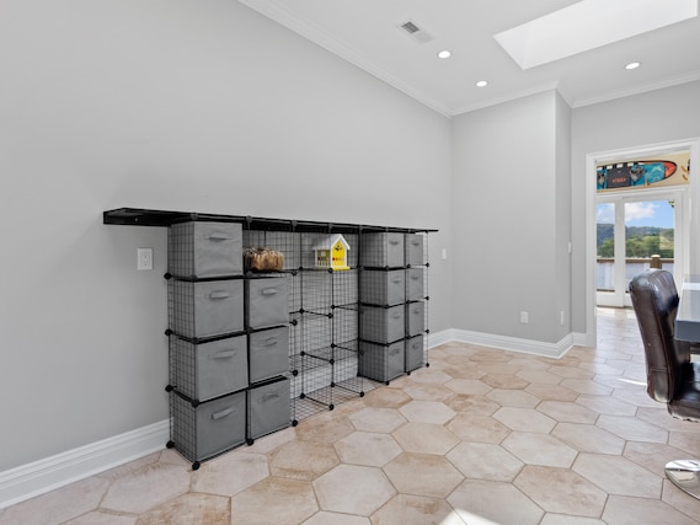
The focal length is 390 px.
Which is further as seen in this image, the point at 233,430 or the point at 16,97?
the point at 233,430

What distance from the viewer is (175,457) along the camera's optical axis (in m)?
2.06

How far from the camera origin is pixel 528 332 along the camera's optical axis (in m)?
3.93

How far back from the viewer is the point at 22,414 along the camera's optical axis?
69.2 inches

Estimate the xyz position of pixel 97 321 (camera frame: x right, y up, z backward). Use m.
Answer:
(-1.22, -0.29, -1.96)

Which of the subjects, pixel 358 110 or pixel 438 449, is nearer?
pixel 438 449

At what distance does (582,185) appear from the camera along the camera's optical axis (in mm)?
4148

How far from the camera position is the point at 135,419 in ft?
6.84

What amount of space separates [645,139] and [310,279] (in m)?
3.58

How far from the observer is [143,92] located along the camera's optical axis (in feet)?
6.90

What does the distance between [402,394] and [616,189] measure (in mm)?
6322

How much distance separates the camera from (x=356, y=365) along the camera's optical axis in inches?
128

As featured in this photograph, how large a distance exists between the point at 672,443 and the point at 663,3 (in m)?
3.02

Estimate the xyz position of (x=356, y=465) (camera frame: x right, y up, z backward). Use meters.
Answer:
(0.03, -1.01, -1.95)

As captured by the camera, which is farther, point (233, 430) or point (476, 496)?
point (233, 430)

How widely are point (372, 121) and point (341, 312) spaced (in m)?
1.71

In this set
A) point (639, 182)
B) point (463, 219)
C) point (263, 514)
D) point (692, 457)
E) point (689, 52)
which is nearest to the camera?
point (263, 514)

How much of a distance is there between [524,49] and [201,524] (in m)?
4.03

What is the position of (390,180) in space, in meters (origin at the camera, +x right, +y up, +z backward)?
(0.39, 0.77, -3.67)

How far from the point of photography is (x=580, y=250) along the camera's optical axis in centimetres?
416

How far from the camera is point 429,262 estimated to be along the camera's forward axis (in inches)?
163

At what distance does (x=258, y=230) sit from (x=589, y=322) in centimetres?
366

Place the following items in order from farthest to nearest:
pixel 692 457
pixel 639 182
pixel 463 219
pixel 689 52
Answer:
pixel 639 182 > pixel 463 219 > pixel 689 52 > pixel 692 457
